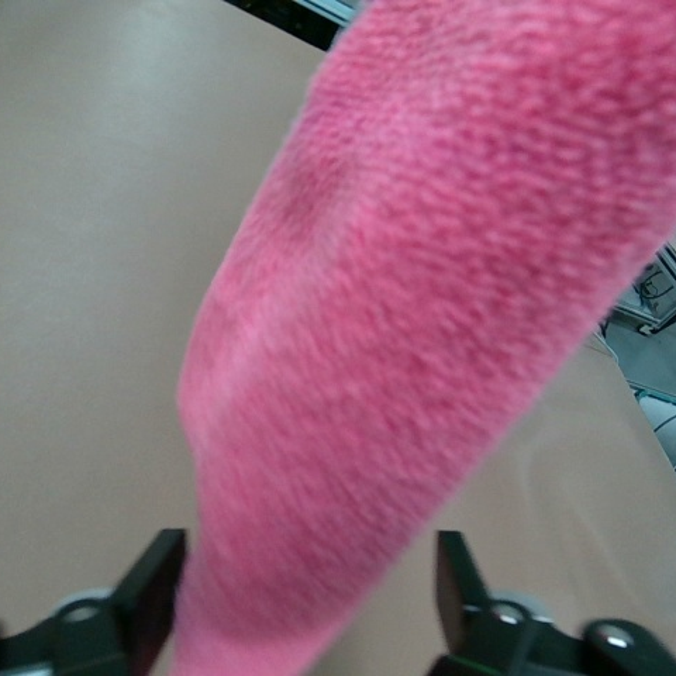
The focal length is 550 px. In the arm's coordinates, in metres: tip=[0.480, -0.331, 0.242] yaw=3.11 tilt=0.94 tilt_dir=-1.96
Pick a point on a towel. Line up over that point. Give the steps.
Towel: pixel (487, 162)
Going straight down, the gripper lands at: (312, 550)
Gap right in the picture ~ -0.014 m (measured in the arm's xy plane; from this camera angle, the point appears right of the landing spot)
Gap up in the picture ~ 0.022 m
Picture right, in the arm's axes = (cos(yaw), sin(yaw)) = (cos(3.11), sin(3.11)) = (-1.000, 0.032)
Picture up, in the arm's axes = (-sin(yaw), cos(yaw)) = (-0.032, -1.000)
Move = gap right * picture right + gap up * picture up = -0.014 * (-1.000, 0.032) + 0.022 * (-0.032, -1.000) = (0.013, -0.022) m
Target = tip + move = (0.480, -0.331) + (0.013, -0.022) = (0.493, -0.353) m
Length of the move = sqrt(0.013**2 + (-0.022)**2) = 0.026 m
Lined up before the move (within 0.02 m)? 0.026 >= 0.02, so no
